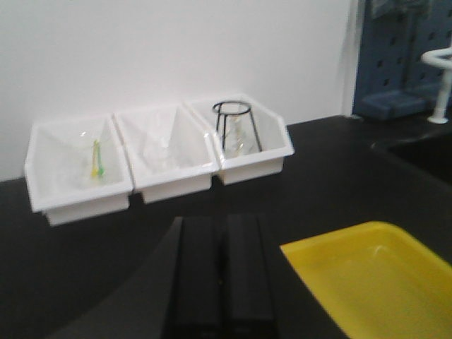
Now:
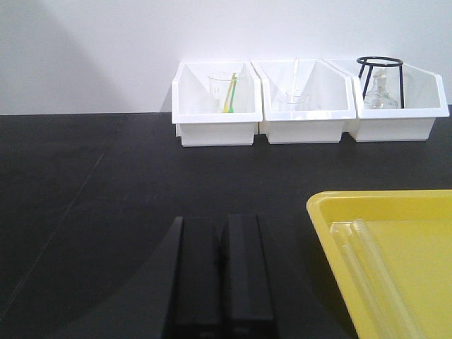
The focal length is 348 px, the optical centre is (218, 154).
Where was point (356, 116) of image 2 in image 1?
[219, 168]
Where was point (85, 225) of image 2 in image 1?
out of view
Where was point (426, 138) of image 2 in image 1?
[281, 170]
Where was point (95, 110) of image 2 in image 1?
out of view
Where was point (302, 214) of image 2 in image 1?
hidden
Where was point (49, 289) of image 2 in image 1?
out of view
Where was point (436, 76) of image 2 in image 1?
[279, 118]
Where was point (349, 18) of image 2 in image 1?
[201, 64]
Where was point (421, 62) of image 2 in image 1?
[269, 93]
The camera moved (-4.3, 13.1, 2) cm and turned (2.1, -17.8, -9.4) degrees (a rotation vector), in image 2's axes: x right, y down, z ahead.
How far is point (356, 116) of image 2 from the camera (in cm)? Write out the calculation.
Match in image 1: (219, 168)
Lens distortion: small
With the camera's turn undone = (219, 168) rotated by (-2.1, 17.8, 9.4) degrees = (327, 191)
Shift in y = 191 − 116 = 75 px
Pixels from centre = 191 − 154 = 37 px
Depth = (focal length × move down − pixels from centre × move ahead) / shift = (348 × 13.1 − 37 × 2) / 75 = (4558.8 − 74) / 75 = 4484.8 / 75 = 59.8 cm
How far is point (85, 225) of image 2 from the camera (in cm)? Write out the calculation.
Match in image 1: out of view, so can't triangulate
Depth ≈ 42.8 cm
